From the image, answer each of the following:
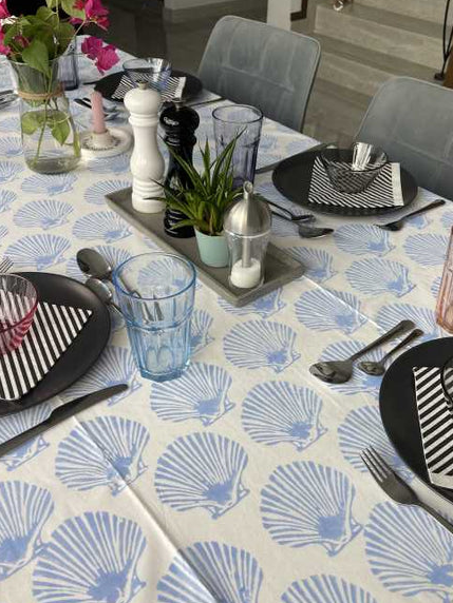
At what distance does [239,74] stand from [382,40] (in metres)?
2.16

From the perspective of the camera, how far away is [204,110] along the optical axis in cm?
144

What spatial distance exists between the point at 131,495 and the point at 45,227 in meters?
0.56

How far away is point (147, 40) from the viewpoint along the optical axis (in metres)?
4.36

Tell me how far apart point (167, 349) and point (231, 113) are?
24.1 inches

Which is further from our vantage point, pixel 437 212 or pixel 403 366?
pixel 437 212

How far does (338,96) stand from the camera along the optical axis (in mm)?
3483

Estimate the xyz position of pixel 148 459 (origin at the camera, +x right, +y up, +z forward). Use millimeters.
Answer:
(-83, -169, 656)

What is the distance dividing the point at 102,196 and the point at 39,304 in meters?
0.34

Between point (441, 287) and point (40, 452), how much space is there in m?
0.56

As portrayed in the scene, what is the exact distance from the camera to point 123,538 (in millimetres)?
584

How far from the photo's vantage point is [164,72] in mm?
1437

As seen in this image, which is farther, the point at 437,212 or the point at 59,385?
the point at 437,212

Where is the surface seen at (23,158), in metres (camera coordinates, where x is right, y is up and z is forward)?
(-0.41, 0.29, 1.24)

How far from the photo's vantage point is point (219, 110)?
3.84 feet

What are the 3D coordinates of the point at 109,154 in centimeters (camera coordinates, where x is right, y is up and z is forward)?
(-24, 30, 124)

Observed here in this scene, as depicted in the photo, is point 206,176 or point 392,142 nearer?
point 206,176

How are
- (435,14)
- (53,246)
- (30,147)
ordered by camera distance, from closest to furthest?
(53,246) < (30,147) < (435,14)

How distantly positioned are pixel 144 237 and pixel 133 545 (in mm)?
543

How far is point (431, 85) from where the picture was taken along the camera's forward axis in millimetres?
1313

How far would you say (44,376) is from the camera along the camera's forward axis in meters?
0.73

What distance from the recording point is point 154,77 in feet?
4.70

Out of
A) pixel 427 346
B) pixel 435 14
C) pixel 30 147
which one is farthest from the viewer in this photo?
pixel 435 14
